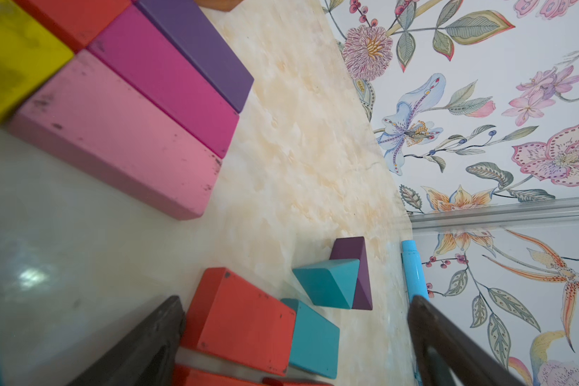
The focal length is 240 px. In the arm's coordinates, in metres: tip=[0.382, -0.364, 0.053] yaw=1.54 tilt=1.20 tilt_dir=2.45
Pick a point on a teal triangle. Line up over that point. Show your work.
Teal triangle: at (327, 279)
Where the gripper would land: (250, 306)
Offset right in the picture ~ 0.064 m
Offset up in the picture ~ 0.009 m
Picture right, in the arm's axes = (cos(yaw), sin(yaw)) = (cos(1.54), sin(1.54)) = (0.031, 1.000)
Picture up, in the arm's axes = (-sin(yaw), cos(yaw)) = (-1.000, 0.031)
Move = offset right * picture right + offset up * picture up = 0.064 * (0.031, 1.000) + 0.009 * (-1.000, 0.031) = (-0.007, 0.064) m
Target = tip + move = (0.382, -0.364) + (-0.007, 0.064) = (0.375, -0.300) m
Length of the move = sqrt((-0.007)**2 + 0.064**2) = 0.064 m
Already lined up (within 0.02 m)? 0.064 >= 0.02, so no
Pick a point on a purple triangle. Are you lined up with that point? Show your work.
Purple triangle: at (348, 248)
Where the gripper would land: (250, 306)
Offset right in the picture ~ 0.125 m
Offset up in the picture ~ 0.032 m
Picture right, in the arm's axes = (cos(yaw), sin(yaw)) = (cos(1.54), sin(1.54)) = (0.031, 1.000)
Picture up, in the arm's axes = (-sin(yaw), cos(yaw)) = (-1.000, 0.031)
Move = offset right * picture right + offset up * picture up = 0.125 * (0.031, 1.000) + 0.032 * (-1.000, 0.031) = (-0.028, 0.126) m
Target = tip + move = (0.382, -0.364) + (-0.028, 0.126) = (0.354, -0.238) m
Length of the move = sqrt((-0.028)**2 + 0.126**2) = 0.129 m
Lined up (within 0.02 m)? 0.129 >= 0.02, so no
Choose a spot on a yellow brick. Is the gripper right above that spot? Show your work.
Yellow brick: at (13, 54)
Where the gripper would land: (250, 306)
Offset right in the picture ~ -0.089 m
Offset up in the picture ~ 0.063 m
Picture right, in the arm's axes = (cos(yaw), sin(yaw)) = (cos(1.54), sin(1.54)) = (0.031, 1.000)
Picture up, in the arm's axes = (-sin(yaw), cos(yaw)) = (-1.000, 0.031)
Move = offset right * picture right + offset up * picture up = -0.089 * (0.031, 1.000) + 0.063 * (-1.000, 0.031) = (-0.066, -0.087) m
Target = tip + move = (0.382, -0.364) + (-0.066, -0.087) = (0.316, -0.451) m
Length of the move = sqrt((-0.066)**2 + (-0.087)**2) = 0.109 m
Lined up (within 0.02 m)? 0.109 >= 0.02, so no
